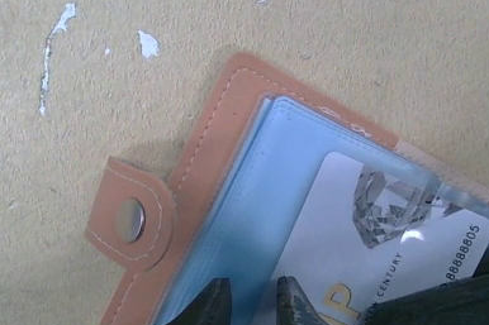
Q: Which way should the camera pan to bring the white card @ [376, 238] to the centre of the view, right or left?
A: Right.
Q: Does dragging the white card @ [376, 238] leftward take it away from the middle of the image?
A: No.
